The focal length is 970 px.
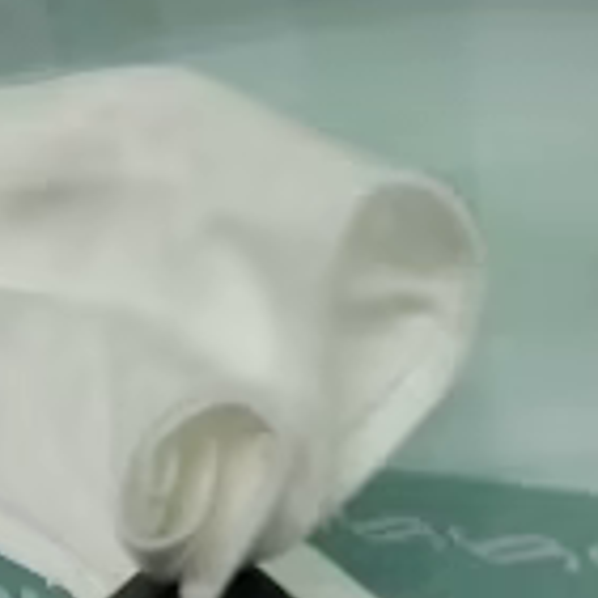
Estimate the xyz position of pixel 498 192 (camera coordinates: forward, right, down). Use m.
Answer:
(0.223, 0.043, -0.023)

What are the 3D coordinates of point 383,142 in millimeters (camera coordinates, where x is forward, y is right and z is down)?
(233, 19, -36)

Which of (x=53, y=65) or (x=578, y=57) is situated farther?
(x=53, y=65)

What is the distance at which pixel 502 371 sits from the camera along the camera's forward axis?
0.240m

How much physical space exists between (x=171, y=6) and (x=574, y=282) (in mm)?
118

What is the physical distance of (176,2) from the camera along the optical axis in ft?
0.812

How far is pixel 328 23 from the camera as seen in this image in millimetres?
228

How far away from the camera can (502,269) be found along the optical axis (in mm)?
229

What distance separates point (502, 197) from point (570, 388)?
0.048 m

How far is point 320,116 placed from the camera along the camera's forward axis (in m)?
0.242

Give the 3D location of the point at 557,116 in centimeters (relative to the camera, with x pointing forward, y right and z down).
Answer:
(21.0, 5.2, -3.7)

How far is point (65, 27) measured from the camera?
270 millimetres

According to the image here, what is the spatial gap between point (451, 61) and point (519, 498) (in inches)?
4.26

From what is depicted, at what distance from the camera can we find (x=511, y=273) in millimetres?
230

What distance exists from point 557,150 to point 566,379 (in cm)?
5.4

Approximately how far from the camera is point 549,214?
0.220 m

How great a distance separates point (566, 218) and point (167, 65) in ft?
0.352

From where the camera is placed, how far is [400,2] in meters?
0.217

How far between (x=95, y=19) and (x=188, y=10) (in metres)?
0.033
